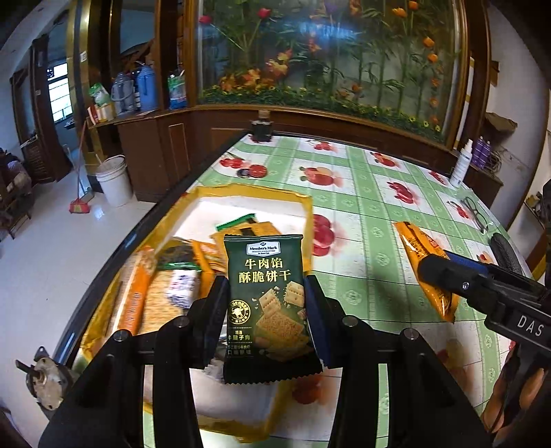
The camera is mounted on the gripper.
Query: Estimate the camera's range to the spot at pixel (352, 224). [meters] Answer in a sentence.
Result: Measured from the camera, the spot at pixel (352, 224) is 0.320 m away.
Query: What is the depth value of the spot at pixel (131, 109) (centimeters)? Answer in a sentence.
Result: Along the camera's viewing axis, the spot at pixel (131, 109) is 117.1 cm out.
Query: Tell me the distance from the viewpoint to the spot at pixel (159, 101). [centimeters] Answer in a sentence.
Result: The spot at pixel (159, 101) lies at roughly 118.2 cm from the camera.
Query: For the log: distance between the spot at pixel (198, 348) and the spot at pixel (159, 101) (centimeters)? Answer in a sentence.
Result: The distance of the spot at pixel (198, 348) from the spot at pixel (159, 101) is about 161.7 cm.
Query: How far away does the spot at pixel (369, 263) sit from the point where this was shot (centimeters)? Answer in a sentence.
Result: The range from the camera to the spot at pixel (369, 263) is 26.0 cm.
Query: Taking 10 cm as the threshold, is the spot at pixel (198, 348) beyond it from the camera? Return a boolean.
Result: False
